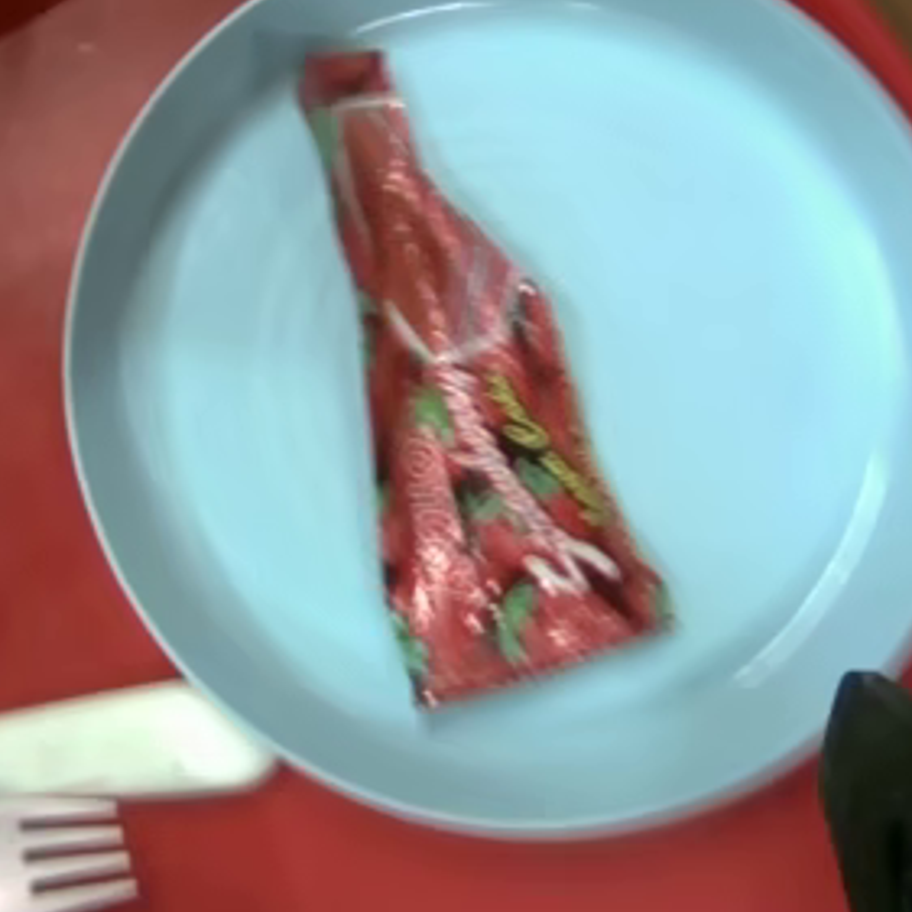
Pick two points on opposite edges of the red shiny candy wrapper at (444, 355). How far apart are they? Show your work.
Actual span ≈ 13.7 cm
Opposite edges: (344, 54), (550, 669)
Span in pixels = √((550 − 344)² + (669 − 54)²) = 649 px
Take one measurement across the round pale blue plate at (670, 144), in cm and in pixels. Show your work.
Actual span ≈ 18.4 cm
Opposite edges: (211, 693), (849, 55)
Span in pixels = √((849 − 211)² + (693 − 55)²) = 902 px
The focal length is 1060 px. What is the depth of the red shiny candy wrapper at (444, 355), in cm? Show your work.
Distance from the camera = focal length × actual span / span in pixels = 1060 × 13.7 / 649 = 22.4 cm
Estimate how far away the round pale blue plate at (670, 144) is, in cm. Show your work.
Distance from the camera = focal length × actual span / span in pixels = 1060 × 18.4 / 902 = 21.6 cm
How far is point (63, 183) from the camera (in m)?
0.24
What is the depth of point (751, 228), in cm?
22.8
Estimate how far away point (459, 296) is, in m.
0.22
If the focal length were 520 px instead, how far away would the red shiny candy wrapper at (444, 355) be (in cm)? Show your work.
Distance from the camera = focal length × actual span / span in pixels = 520 × 13.7 / 649 = 11.0 cm
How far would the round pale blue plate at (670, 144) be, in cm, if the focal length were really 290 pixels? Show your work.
Distance from the camera = focal length × actual span / span in pixels = 290 × 18.4 / 902 = 5.9 cm
